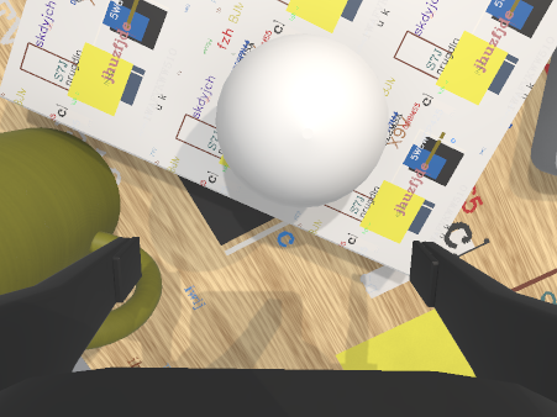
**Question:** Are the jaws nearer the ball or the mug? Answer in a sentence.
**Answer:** It's the ball that's closer.

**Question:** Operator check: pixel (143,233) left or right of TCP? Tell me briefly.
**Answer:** Going by the photo, left.

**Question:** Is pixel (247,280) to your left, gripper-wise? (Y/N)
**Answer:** Y

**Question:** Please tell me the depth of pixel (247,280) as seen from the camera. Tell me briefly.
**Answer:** About 0.19 m.

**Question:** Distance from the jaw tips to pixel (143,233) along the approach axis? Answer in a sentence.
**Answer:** It's 0.07 m.

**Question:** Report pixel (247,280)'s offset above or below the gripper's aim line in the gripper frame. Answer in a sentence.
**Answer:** You need 0.04 m down.

